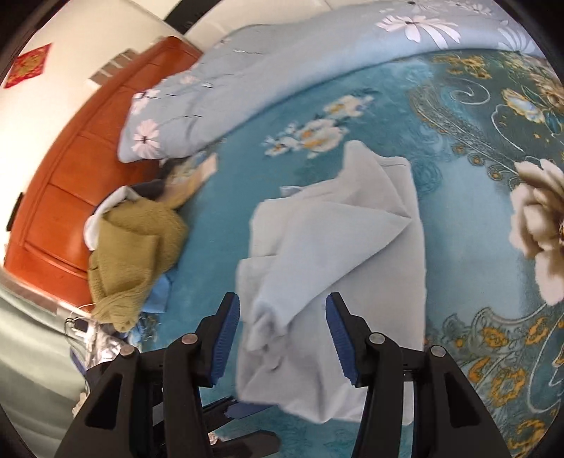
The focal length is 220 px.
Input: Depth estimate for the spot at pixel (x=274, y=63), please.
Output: Roughly 50.0cm.
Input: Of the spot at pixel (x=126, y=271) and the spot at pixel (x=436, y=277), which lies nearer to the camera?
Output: The spot at pixel (x=436, y=277).
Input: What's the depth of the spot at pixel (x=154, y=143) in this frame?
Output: Roughly 64.3cm.
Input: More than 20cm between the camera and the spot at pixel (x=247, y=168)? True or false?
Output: True.
